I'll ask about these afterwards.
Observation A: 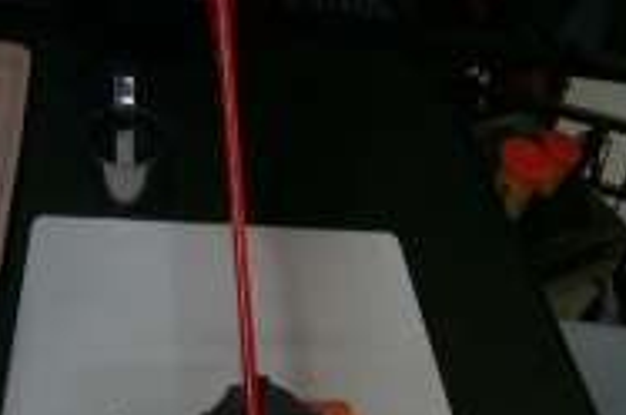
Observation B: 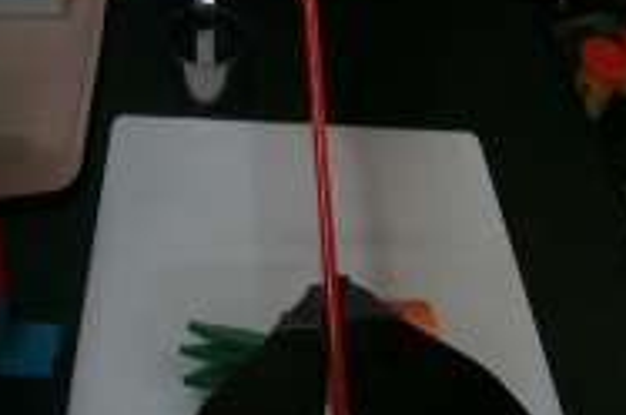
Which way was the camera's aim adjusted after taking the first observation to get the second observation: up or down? down
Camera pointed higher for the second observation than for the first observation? no
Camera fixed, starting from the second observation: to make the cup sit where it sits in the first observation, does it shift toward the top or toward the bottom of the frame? toward the bottom
